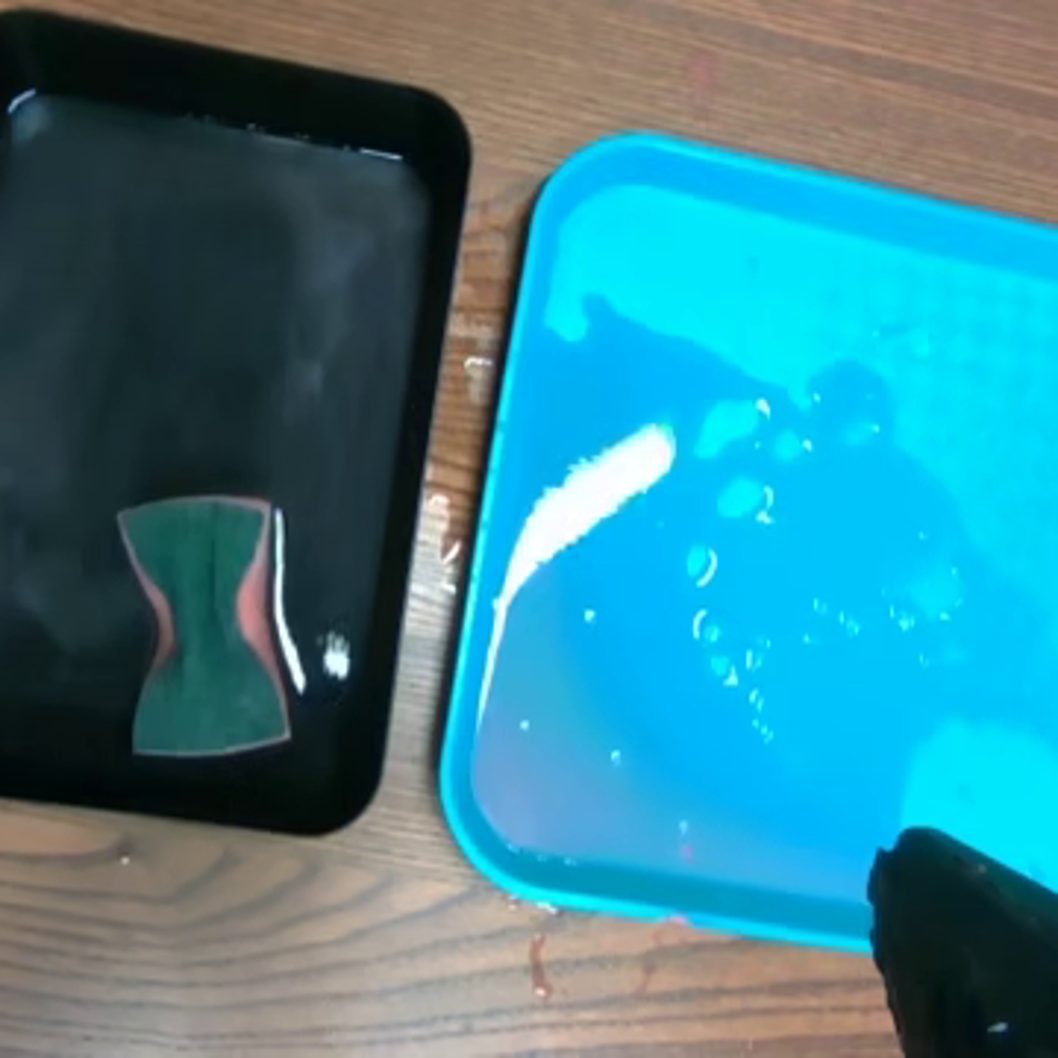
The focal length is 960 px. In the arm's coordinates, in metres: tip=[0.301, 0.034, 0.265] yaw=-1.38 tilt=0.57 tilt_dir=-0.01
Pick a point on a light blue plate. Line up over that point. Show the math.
Light blue plate: pixel (912, 571)
Going straight down, the gripper lands at: (321, 692)
Gap right in the image ≈ 0.244 m
Gap up in the image ≈ 0.049 m
Image right, in the arm's axes = (cos(yaw), sin(yaw)) = (cos(-1.38), sin(-1.38)) = (0.190, -0.982)
Image up, in the arm's axes = (-sin(yaw), cos(yaw)) = (0.982, 0.190)
Move = gap right * image right + gap up * image up = 0.244 * (0.190, -0.982) + 0.049 * (0.982, 0.190) = (0.094, -0.230) m
Target = tip + move = (0.301, 0.034) + (0.094, -0.230) = (0.395, -0.196) m
Distance to move = sqrt(0.094^2 + (-0.230)^2) = 0.248 m
Lined up already (within 0.02 m)? 0.248 >= 0.02, so no
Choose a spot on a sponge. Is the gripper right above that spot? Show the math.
Sponge: pixel (198, 539)
Going straight down, the gripper lands at: (321, 692)
Gap right in the image ≈ -0.044 m
Gap up in the image ≈ 0.054 m
Image right, in the arm's axes = (cos(yaw), sin(yaw)) = (cos(-1.38), sin(-1.38)) = (0.190, -0.982)
Image up, in the arm's axes = (-sin(yaw), cos(yaw)) = (0.982, 0.190)
Move = gap right * image right + gap up * image up = -0.044 * (0.190, -0.982) + 0.054 * (0.982, 0.190) = (0.045, 0.053) m
Target = tip + move = (0.301, 0.034) + (0.045, 0.053) = (0.346, 0.087) m
Distance to move = sqrt(0.045^2 + 0.053^2) = 0.070 m
Lined up (within 0.02 m)? 0.070 >= 0.02, so no
